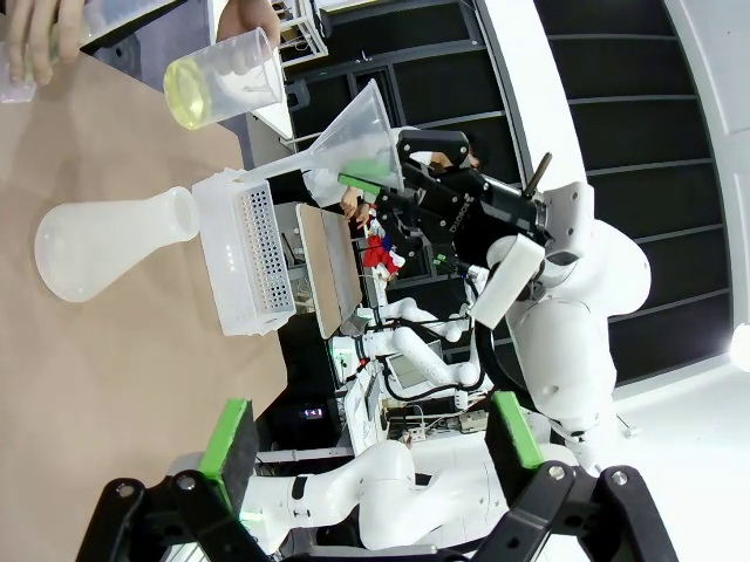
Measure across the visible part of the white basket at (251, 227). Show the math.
Real size: about 28.3 cm
Edges: (226, 170), (261, 333)
Size in the image = sqrt((261 - 226)^2 + (333 - 170)^2) = 167 px
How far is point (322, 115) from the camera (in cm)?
464.0
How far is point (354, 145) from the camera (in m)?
0.331
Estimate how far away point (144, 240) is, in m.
0.326
